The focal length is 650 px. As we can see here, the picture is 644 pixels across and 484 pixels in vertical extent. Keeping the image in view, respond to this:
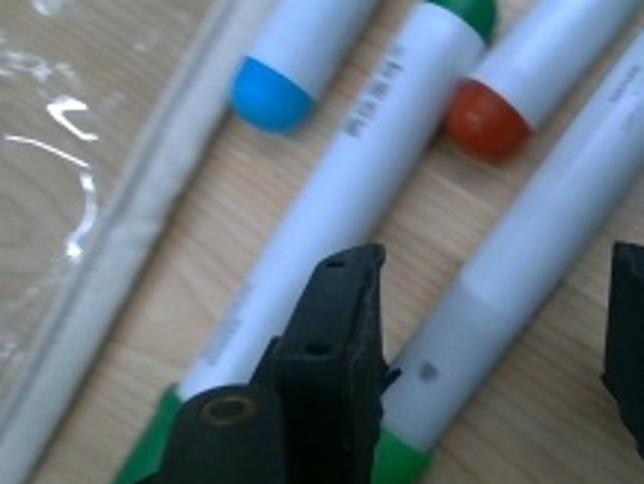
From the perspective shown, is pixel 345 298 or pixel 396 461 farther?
pixel 396 461

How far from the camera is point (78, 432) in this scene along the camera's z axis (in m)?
0.14

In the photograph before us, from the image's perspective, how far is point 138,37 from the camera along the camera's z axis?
0.469 ft

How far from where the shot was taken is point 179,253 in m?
0.14

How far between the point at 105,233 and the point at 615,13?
105 mm

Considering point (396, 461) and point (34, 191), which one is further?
point (34, 191)

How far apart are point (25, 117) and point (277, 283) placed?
0.07 metres

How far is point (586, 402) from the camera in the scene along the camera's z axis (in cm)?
11.0

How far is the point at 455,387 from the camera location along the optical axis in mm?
107

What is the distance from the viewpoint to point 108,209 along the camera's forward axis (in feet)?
0.45

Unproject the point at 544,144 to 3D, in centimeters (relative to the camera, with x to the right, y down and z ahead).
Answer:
(4.2, -1.9, 11.6)

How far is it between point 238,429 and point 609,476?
0.247ft

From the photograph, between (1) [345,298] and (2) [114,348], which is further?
(2) [114,348]

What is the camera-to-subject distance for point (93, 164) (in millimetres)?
142

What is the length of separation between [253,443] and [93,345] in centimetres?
8.1

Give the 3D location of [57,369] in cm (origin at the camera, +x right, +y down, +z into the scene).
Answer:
(-5.0, 2.5, 13.6)

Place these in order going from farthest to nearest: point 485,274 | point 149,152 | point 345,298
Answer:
point 149,152 > point 485,274 > point 345,298

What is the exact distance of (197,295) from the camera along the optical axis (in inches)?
5.22

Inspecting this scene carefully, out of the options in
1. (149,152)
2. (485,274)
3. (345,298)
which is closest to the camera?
(345,298)

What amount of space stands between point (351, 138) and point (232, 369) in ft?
0.15

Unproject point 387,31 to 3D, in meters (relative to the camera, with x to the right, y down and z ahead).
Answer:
(0.013, -0.042, 0.128)

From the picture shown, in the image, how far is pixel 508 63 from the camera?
10.6 cm
